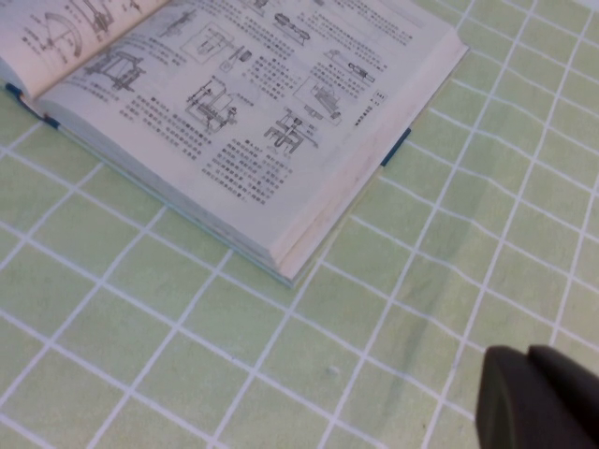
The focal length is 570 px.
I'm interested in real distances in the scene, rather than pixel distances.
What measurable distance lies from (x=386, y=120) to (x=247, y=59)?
0.103m

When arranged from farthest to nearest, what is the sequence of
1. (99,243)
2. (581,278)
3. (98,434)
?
(581,278) > (99,243) > (98,434)

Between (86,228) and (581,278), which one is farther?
(581,278)

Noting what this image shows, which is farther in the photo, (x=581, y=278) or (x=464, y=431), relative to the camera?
(x=581, y=278)

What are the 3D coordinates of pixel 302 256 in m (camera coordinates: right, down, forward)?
(0.003, 0.012, 0.338)

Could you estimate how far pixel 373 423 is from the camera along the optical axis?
0.987 ft

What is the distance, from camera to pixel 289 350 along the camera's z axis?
0.312 metres

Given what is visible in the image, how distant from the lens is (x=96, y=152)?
0.347 meters

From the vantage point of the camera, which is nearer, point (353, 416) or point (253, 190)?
point (353, 416)

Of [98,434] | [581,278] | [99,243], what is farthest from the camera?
[581,278]

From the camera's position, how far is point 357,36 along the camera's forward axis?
424 millimetres

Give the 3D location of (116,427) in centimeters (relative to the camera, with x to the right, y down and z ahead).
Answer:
(-8.8, 9.3, 27.8)

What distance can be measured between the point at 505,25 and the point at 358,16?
5.57 inches

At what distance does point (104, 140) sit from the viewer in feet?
1.094

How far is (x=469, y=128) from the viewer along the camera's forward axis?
1.376ft

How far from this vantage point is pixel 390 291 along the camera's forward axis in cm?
34.1

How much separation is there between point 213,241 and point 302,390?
3.96 inches

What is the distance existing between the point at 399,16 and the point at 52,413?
0.367 metres

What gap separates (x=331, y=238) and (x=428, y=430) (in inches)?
4.85

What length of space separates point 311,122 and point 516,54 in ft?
0.688

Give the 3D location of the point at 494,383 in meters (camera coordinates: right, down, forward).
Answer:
(0.037, 0.028, 0.108)

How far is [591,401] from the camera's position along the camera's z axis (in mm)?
91

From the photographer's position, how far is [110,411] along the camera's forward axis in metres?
0.282
